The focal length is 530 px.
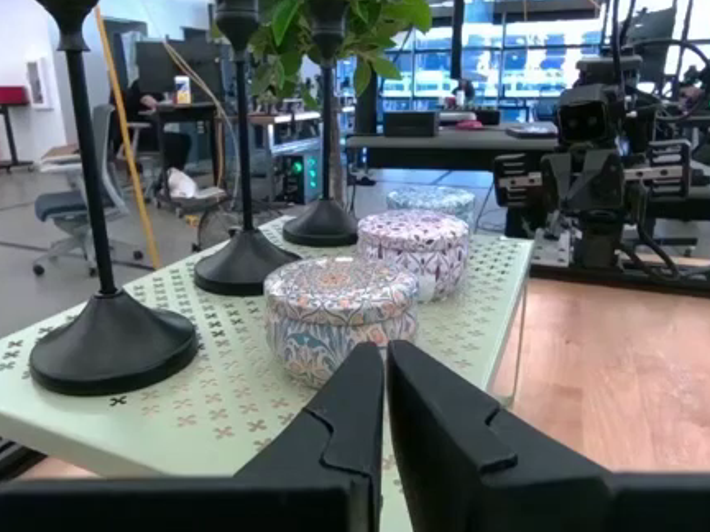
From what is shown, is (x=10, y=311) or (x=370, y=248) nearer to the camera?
(x=370, y=248)

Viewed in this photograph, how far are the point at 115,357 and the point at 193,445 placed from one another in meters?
0.056

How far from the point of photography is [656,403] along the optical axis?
0.445 meters

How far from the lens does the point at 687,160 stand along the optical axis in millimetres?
504

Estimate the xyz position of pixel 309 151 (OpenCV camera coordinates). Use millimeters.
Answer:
(-454, -1127, 5241)

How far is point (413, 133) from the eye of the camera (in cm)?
115.0

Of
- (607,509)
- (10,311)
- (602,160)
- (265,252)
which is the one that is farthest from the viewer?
(10,311)

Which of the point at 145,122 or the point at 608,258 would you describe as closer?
the point at 608,258

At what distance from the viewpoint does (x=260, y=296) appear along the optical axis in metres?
0.297

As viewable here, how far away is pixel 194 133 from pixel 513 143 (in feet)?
14.145

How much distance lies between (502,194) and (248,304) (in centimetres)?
39.6

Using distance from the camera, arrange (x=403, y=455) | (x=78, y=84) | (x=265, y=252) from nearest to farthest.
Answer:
(x=403, y=455), (x=78, y=84), (x=265, y=252)

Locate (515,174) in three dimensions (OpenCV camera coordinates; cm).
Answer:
(17.3, -9.9, 58.7)

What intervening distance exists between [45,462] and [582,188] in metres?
0.501

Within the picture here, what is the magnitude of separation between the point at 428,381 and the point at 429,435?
1.2 centimetres

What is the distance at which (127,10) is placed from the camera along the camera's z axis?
4802 millimetres

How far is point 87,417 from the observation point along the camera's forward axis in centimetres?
18.2

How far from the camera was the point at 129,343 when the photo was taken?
0.207 m

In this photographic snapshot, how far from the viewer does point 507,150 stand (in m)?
1.016

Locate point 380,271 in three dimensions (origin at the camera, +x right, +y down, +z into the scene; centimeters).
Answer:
(1.0, 0.2, 21.3)

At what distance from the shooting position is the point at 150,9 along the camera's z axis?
4.802m

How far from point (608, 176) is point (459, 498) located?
1.728 feet

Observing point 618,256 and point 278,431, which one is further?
point 618,256
